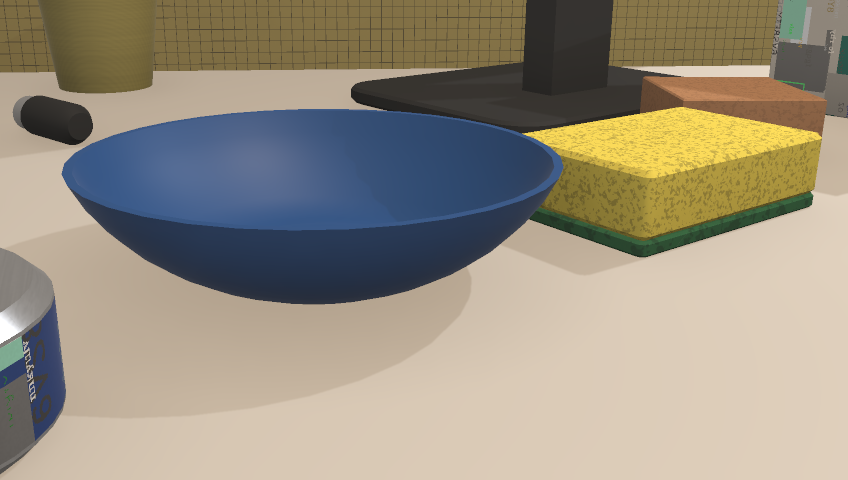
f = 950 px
How far back from the lens is the plug @ (53, 119) (millimeters)?
Answer:
484 millimeters
At what distance from the camera does the bowl @ (313, 190) appear (millimeters)?
Answer:
379 millimeters
Depth reading at the monitor @ (547, 85) (millimeters)?
Answer:
597 millimeters
Let me know the depth of the sponge @ (675, 177). Report lengths in millimeters.
Answer:
339 millimeters
which one is more distant the point at (299, 203) or the point at (54, 383)
Answer:
the point at (299, 203)
the point at (276, 238) or the point at (811, 259) nearer to camera
Answer:
the point at (276, 238)
How far from the camera would you say the point at (456, 147) is (millimeters)?
Answer:
374 millimeters
